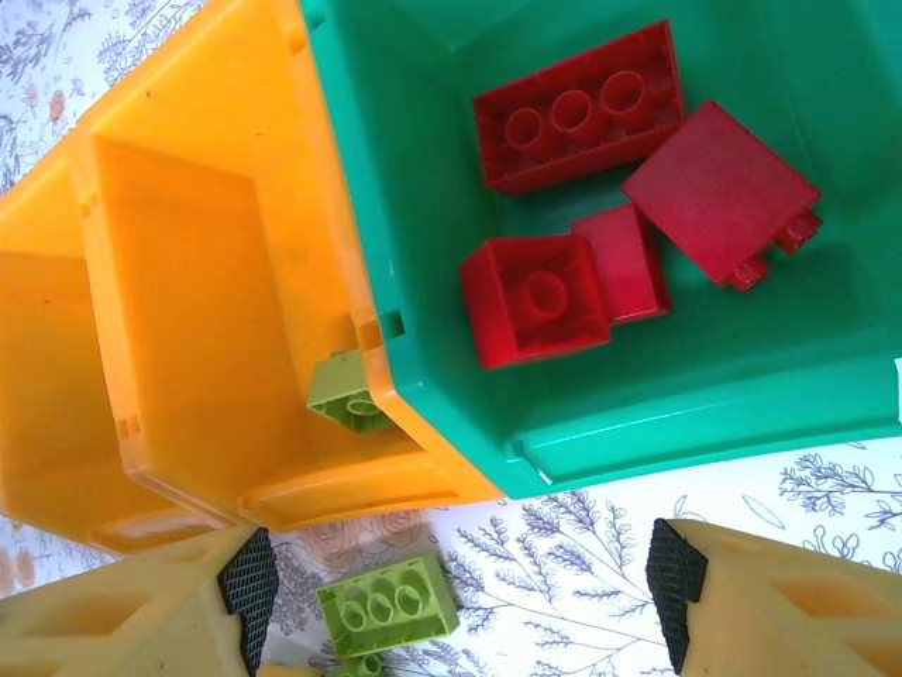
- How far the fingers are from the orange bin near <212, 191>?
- 21.7 cm.
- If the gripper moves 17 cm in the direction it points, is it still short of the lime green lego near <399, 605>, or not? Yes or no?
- No.
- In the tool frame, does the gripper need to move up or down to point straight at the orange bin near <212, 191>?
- Up.
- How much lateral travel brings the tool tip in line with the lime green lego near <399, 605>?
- 2.3 cm to the left.
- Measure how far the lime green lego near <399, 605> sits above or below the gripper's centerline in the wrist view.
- 12.2 cm down.
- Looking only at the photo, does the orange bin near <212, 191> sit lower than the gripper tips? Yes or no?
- No.
